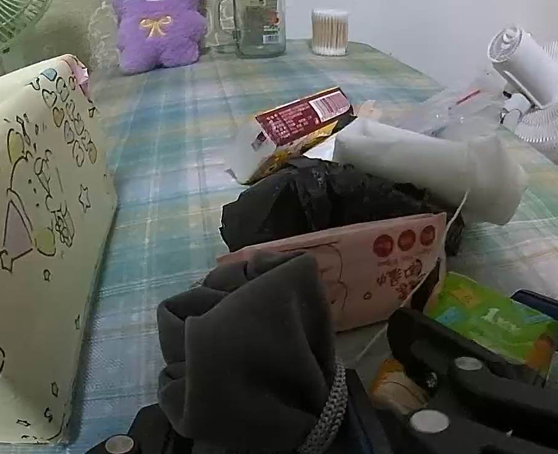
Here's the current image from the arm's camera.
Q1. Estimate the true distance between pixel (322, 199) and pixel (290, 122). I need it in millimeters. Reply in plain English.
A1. Around 78 millimetres.

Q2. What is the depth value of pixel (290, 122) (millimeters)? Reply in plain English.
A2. Close to 201 millimetres.

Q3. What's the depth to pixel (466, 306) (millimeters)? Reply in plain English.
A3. Roughly 120 millimetres.

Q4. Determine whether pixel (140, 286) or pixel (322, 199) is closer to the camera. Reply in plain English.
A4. The nearer one is pixel (322, 199).

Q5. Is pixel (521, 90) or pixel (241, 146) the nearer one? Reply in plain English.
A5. That would be pixel (241, 146).

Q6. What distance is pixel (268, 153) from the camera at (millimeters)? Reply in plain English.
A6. Its depth is about 199 millimetres.

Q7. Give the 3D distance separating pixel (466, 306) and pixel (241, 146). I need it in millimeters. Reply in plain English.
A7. Roughly 147 millimetres.

